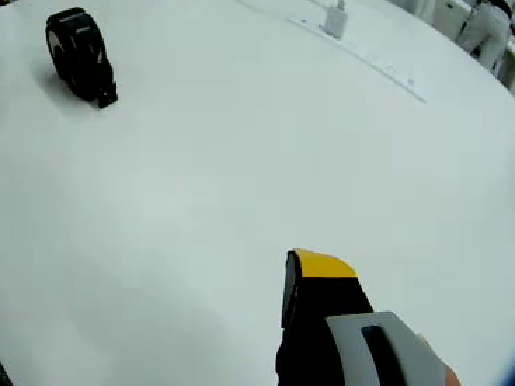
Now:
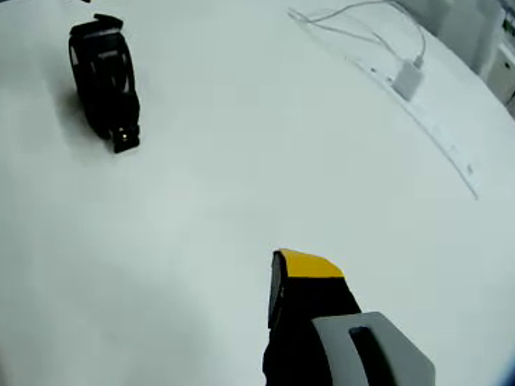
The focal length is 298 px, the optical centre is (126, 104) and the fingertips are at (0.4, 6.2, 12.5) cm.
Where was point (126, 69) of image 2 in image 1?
[99, 41]
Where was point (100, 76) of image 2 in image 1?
[79, 49]
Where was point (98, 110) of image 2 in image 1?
[80, 77]
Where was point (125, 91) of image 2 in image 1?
[99, 62]
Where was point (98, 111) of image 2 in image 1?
[80, 78]
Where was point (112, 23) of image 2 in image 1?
[78, 10]
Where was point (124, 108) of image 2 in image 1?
[100, 74]
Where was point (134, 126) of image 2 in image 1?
[111, 85]
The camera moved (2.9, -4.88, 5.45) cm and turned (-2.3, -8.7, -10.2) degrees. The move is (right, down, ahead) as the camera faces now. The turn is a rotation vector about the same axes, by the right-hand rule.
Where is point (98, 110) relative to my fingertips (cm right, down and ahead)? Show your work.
Match in image 1: (80, 77)
Lens distortion: small
Corrected for the turn = (80, 77) rotated by (2.3, 8.7, 10.2) degrees = (132, 62)
Shift in y = 62 - 110 = -48 px
Pixels from centre = 62 - 104 = -42 px
Depth = (focal length * move down - pixels from centre * move ahead) / shift = (298 * (-4.88) - (-42) * 5.45) / (-48) = (-1454.24 - (-228.9)) / (-48) = -1225.34 / (-48) = 25.5 cm
Right of the camera = (x - centre x) * depth / focal length = (98 - 126) * 25.5 / 298 = -2.4 cm
Down from the camera = (y - centre y) * depth / focal length = (110 - 104) * 25.5 / 298 = 0.5 cm
From the fingertips = (right, down, depth) - fingertips = (-2.4, 0.5, 25.5) - (0.4, 6.2, 12.5) = (-2.8, -5.7, 13.0) cm
Between the fingers? no
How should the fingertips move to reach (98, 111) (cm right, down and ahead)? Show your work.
Match in image 1: (80, 78)
Lens distortion: small
Corrected for the turn = (80, 78) rotated by (2.3, 8.7, 10.2) degrees = (132, 63)
Shift in y = 63 - 111 = -48 px
Pixels from centre = 63 - 104 = -41 px
Depth = (focal length * move down - pixels from centre * move ahead) / shift = (298 * (-4.88) - (-41) * 5.45) / (-48) = (-1454.24 - (-223.45)) / (-48) = -1230.79 / (-48) = 25.6 cm
Right of the camera = (x - centre x) * depth / focal length = (98 - 126) * 25.6 / 298 = -2.4 cm
Down from the camera = (y - centre y) * depth / focal length = (111 - 104) * 25.6 / 298 = 0.6 cm
From the fingertips = (right, down, depth) - fingertips = (-2.4, 0.6, 25.6) - (0.4, 6.2, 12.5) = (-2.8, -5.6, 13.1) cm
Between the fingers? no
